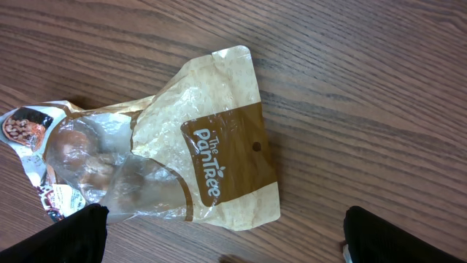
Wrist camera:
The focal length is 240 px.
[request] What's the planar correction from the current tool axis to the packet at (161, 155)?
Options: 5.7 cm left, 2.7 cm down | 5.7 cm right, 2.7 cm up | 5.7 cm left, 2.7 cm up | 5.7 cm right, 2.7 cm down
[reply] 5.7 cm left, 2.7 cm down
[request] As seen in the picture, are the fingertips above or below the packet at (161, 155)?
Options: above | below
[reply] below
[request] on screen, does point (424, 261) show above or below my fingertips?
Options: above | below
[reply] below
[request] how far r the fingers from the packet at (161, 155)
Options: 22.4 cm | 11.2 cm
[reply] 11.2 cm
